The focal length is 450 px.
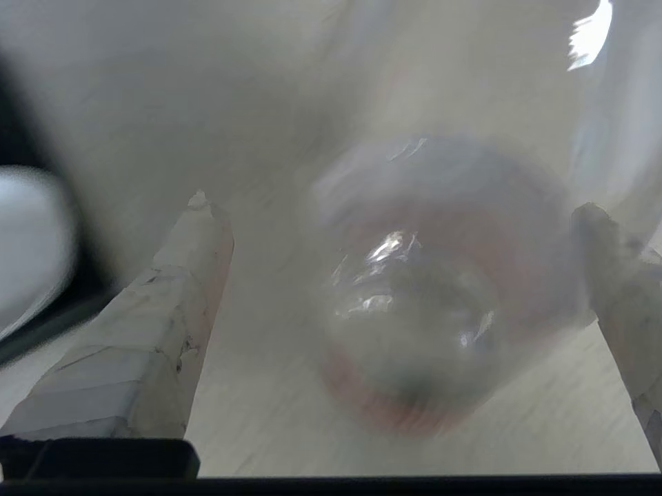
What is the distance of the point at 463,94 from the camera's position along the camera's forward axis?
28.5 centimetres

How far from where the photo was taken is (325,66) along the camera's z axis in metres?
0.301

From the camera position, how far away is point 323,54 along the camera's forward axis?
0.308 metres

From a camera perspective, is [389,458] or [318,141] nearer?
[389,458]

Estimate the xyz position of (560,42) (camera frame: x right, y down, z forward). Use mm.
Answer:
(171, -153, 315)

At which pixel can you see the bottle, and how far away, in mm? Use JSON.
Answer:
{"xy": [419, 304], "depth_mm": 209}

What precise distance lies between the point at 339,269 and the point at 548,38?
25.1 cm

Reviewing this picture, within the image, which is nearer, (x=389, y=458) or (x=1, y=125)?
(x=389, y=458)

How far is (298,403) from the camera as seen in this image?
18.8 centimetres

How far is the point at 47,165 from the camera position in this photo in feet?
0.809

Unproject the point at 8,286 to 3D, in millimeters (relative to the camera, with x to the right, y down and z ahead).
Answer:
(-143, 17, 207)

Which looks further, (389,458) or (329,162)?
(329,162)

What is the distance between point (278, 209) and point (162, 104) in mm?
112

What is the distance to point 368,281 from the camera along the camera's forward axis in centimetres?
21.5

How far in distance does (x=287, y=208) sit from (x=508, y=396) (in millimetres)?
143

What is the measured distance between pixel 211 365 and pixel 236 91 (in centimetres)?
17.7

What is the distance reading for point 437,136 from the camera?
26.6 centimetres

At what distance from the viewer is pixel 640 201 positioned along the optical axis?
0.783 ft
